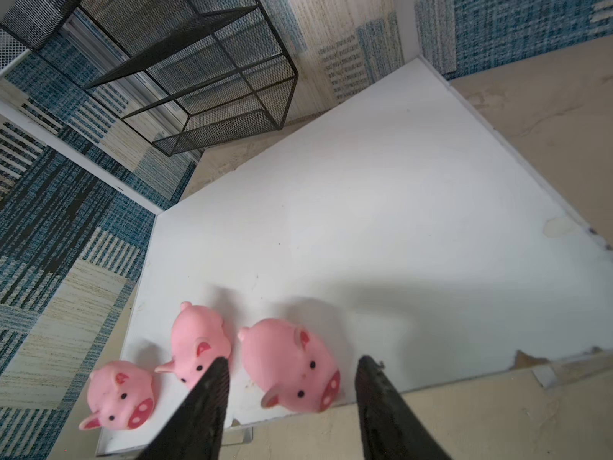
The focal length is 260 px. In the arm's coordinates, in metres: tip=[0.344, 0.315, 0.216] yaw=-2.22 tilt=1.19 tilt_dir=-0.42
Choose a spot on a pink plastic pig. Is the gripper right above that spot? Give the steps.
Pink plastic pig: pixel (290, 366)
Where the gripper would land: (314, 382)
Error right in the picture ≈ -0.009 m
Error up in the picture ≈ 0.006 m
Picture right, in the arm's axes = (cos(yaw), sin(yaw)) = (cos(-2.22), sin(-2.22)) = (-0.605, -0.797)
Picture up, in the arm's axes = (-sin(yaw), cos(yaw)) = (0.797, -0.605)
Move = error right · picture right + error up · picture up = -0.009 · (-0.605, -0.797) + 0.006 · (0.797, -0.605) = (0.010, 0.004) m
Goal = tip + move = (0.344, 0.315) + (0.010, 0.004) = (0.354, 0.319) m
Length of the move = √(0.010² + 0.004²) = 0.011 m
Lined up (within 0.02 m)? 0.011 < 0.02, so yes
